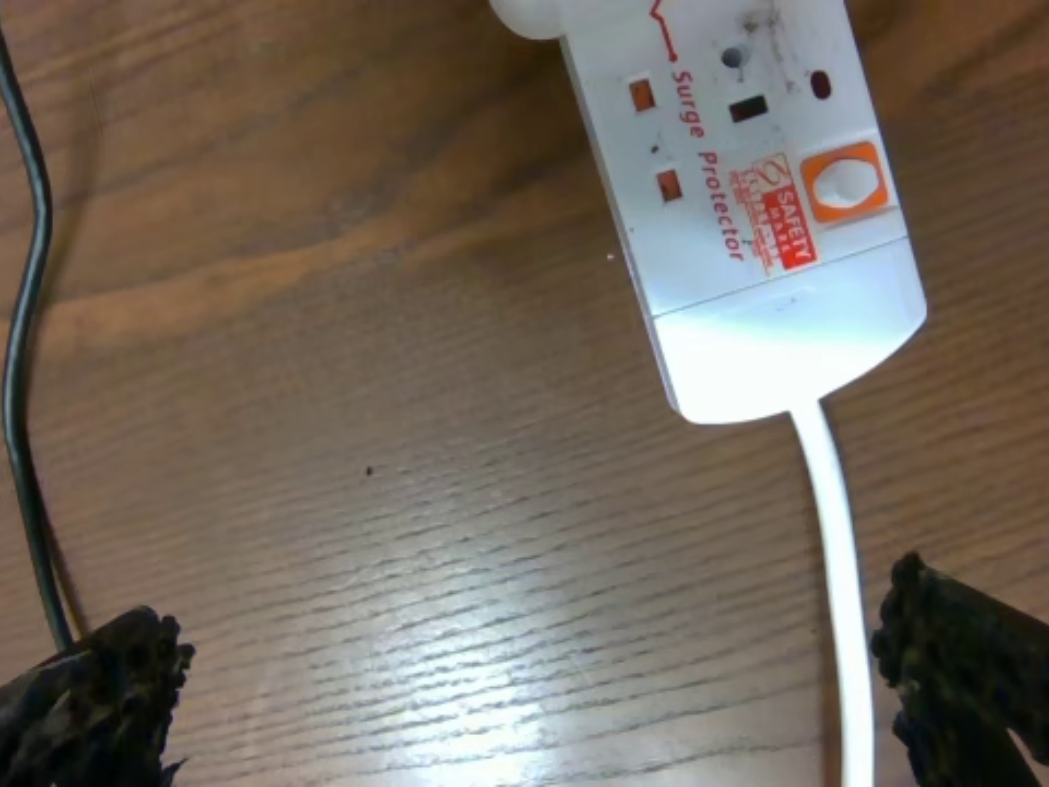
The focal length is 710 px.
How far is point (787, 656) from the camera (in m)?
0.20
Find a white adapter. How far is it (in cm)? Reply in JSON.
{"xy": [722, 97], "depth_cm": 16.5}
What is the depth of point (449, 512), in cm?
20.9
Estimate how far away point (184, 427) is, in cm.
21.4
